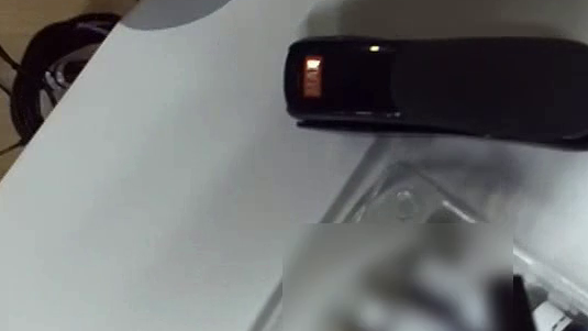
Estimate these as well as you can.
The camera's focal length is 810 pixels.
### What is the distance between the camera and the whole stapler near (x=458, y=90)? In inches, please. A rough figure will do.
12

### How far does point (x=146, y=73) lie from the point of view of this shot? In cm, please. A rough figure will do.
37

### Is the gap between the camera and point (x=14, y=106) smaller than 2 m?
yes

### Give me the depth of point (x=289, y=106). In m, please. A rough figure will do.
0.32

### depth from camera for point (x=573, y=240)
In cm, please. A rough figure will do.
32

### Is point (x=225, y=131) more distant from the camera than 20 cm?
yes

